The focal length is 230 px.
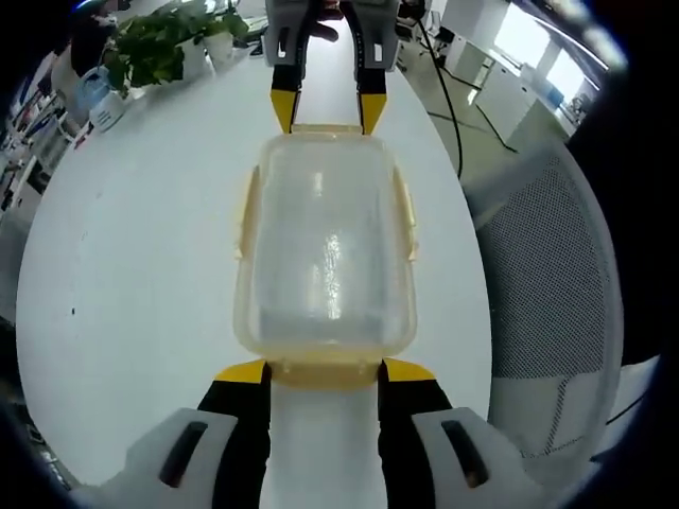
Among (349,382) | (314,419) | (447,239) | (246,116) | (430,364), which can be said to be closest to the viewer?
(349,382)

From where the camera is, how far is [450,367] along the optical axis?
0.625ft

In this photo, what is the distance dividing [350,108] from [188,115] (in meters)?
0.313

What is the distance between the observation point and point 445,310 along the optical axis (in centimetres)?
21.2

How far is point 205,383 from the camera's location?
6.57 inches

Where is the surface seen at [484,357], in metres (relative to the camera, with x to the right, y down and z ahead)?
(0.170, 0.115, 0.194)

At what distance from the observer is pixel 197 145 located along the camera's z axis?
269 mm

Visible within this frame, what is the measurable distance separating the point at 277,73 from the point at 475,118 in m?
2.710

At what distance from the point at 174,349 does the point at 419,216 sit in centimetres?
31.1

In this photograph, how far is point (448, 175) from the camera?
11.12 inches

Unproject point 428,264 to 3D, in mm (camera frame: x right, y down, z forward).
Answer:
(101, 9, 229)

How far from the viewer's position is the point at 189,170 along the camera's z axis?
0.824 ft

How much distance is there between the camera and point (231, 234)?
8.76 inches

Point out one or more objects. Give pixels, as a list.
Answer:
- table (138,297)
- box (324,253)

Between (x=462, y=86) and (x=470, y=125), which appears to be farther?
(x=462, y=86)

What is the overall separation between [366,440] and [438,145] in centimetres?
41.0

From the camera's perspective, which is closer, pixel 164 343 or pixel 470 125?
pixel 164 343

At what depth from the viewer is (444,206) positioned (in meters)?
0.260
